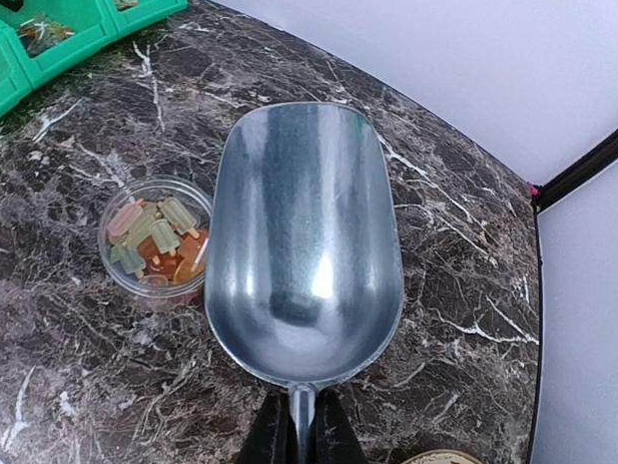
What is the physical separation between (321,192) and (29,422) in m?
0.254

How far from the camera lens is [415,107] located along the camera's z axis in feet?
1.600

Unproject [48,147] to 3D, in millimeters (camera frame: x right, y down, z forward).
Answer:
(-247, -80, 254)

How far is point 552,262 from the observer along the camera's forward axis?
1.641 feet

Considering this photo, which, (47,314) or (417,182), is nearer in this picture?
(47,314)

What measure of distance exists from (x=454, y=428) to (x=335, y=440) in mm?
287

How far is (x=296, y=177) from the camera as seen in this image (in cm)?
12.5

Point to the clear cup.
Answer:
[153, 182]

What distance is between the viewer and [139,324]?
22.7 centimetres

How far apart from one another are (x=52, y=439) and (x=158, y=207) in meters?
0.191

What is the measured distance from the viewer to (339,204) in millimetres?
122

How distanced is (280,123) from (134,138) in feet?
0.758

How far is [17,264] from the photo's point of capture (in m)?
0.204

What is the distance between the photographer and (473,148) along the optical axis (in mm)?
500

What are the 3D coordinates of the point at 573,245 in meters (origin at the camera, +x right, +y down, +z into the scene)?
(0.452, 0.023, 0.467)

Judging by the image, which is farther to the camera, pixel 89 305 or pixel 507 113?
pixel 507 113

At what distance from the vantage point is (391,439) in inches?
9.92

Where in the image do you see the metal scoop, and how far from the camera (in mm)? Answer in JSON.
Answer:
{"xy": [303, 250], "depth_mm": 118}
